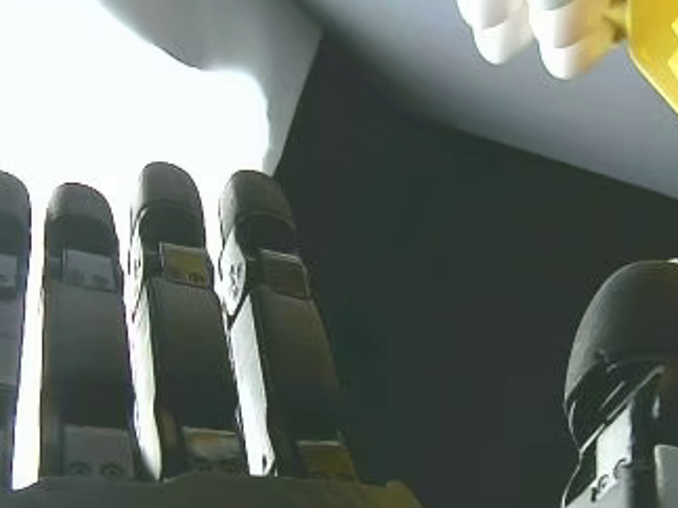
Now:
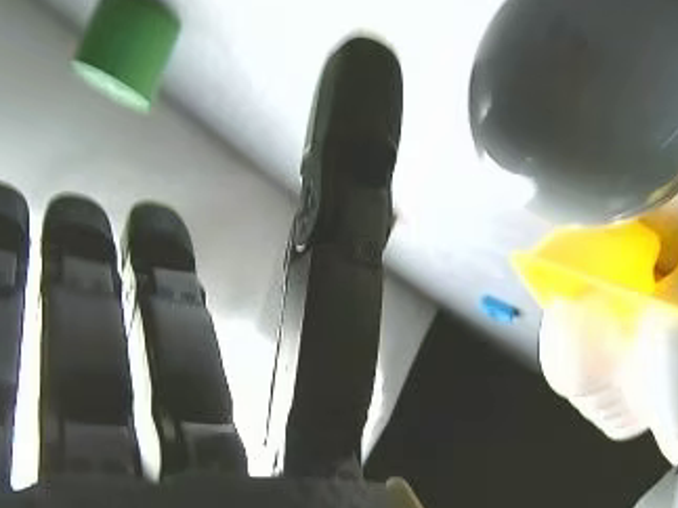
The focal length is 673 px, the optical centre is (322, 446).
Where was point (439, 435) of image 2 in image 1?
[341, 185]
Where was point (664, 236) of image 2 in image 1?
out of view
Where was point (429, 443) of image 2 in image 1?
[331, 195]
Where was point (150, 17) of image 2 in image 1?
out of view
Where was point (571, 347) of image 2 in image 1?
out of view
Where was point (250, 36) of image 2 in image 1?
out of view
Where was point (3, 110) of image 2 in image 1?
out of view
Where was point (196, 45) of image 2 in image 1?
out of view
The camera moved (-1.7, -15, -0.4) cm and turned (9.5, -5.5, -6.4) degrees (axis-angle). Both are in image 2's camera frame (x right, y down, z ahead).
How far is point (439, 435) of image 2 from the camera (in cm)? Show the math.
Same point in image 1: (341, 185)
Lens distortion: small
Corrected for the turn = (341, 185) rotated by (-9.5, 5.5, 6.4) degrees = (425, 312)
Shift in y = 312 − 435 = -123 px
Pixels from centre = 312 − 446 = -134 px
Depth = (focal length × move down − pixels from centre × move ahead) ÷ shift = (673 × (-15) − (-134) × (-0.4)) ÷ (-123) = (-10095 − 53.6) ÷ (-123) = -10148.6 ÷ (-123) = 82.5 cm
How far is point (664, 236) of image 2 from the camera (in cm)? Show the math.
Same point in image 1: out of view, so can't triangulate
Depth ≈ 22.8 cm
